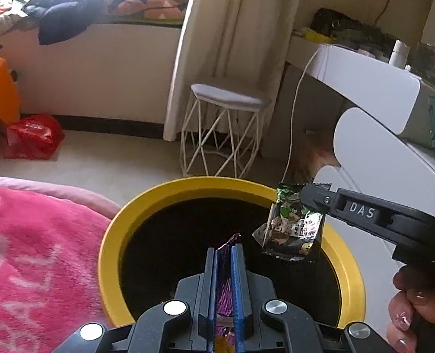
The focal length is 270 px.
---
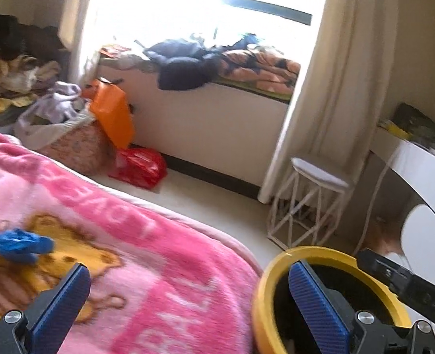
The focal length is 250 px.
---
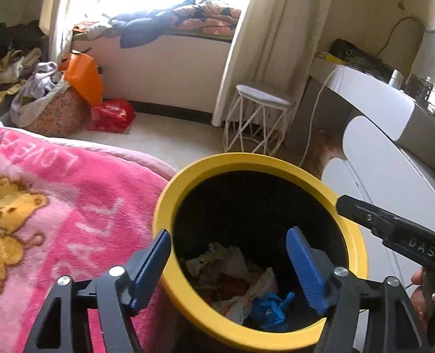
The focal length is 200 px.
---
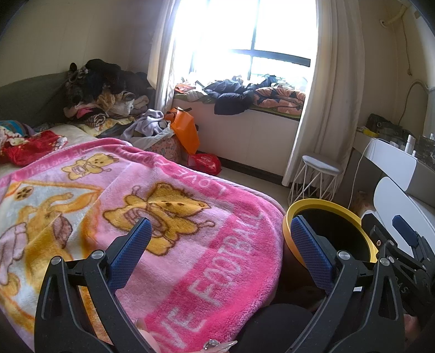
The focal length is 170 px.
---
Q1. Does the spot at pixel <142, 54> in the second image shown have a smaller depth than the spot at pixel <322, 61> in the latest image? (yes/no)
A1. no

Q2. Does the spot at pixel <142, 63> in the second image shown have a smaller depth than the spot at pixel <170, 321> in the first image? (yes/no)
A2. no

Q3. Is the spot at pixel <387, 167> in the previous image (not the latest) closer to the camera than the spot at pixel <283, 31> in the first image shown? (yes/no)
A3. yes

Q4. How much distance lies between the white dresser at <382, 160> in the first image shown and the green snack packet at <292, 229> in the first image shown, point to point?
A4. 45.3cm

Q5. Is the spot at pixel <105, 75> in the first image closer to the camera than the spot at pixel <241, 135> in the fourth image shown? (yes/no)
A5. yes

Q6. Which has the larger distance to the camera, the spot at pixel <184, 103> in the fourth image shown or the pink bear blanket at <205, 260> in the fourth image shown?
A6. the spot at pixel <184, 103> in the fourth image shown

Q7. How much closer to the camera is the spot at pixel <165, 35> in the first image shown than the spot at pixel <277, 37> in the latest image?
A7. 40.7cm

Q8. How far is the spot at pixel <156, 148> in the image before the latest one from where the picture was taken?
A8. 115.3cm

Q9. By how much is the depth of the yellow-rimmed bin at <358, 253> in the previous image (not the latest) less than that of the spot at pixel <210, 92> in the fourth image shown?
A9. 143.1cm

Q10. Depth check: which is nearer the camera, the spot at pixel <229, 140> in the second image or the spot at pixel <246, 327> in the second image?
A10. the spot at pixel <246, 327> in the second image

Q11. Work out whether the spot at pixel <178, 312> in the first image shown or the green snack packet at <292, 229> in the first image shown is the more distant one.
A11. the green snack packet at <292, 229> in the first image shown

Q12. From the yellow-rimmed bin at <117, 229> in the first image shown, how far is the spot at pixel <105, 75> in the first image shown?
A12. 130.1cm

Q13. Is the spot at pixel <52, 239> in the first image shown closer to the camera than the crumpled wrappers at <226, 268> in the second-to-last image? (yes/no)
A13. yes

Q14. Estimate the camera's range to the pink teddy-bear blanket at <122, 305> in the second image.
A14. 21.6cm

